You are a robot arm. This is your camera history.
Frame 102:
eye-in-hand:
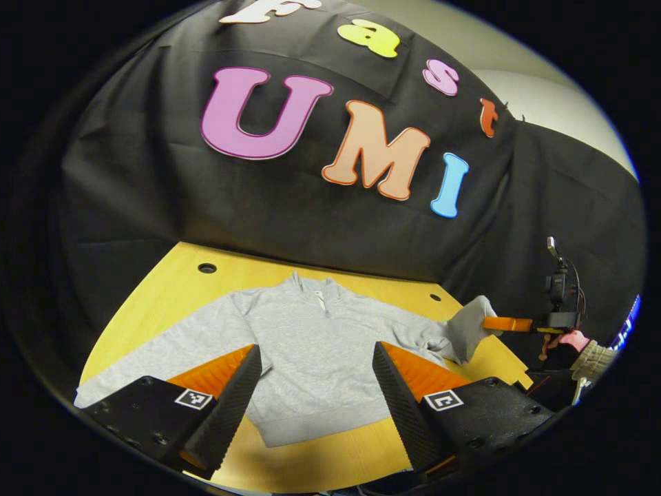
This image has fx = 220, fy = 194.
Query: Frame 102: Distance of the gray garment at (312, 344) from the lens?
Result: It's roughly 38.2 cm from the lens.
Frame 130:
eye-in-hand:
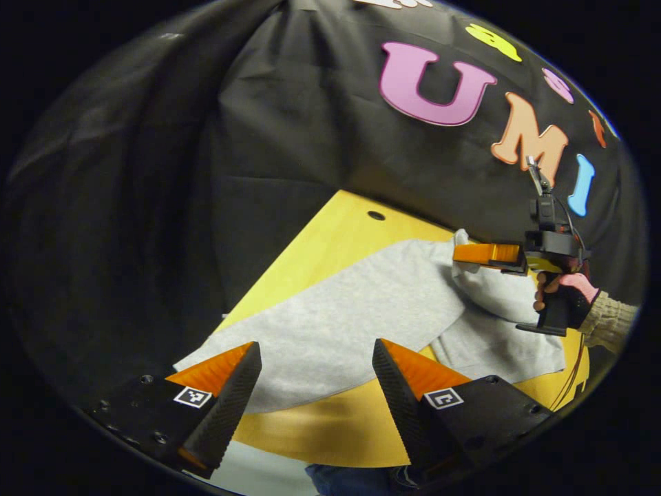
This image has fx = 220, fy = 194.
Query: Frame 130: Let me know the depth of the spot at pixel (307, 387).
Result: It's roughly 15.9 cm from the lens.
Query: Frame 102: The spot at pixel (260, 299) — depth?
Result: The camera is 46.0 cm from the spot at pixel (260, 299).
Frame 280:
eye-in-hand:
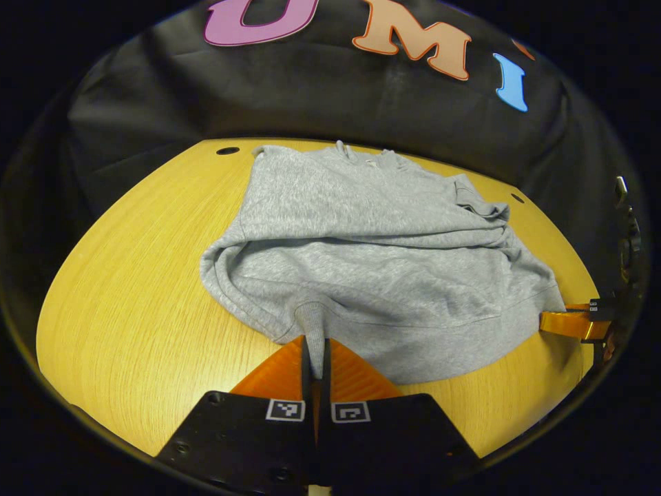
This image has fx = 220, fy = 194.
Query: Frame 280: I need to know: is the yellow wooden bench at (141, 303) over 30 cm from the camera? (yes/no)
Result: No.
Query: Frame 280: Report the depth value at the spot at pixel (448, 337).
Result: I'd estimate 14.4 cm.
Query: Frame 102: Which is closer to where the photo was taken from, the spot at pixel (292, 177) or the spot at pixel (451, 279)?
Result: The spot at pixel (292, 177) is in front.
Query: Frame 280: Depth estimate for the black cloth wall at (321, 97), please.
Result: Approximately 39.4 cm.
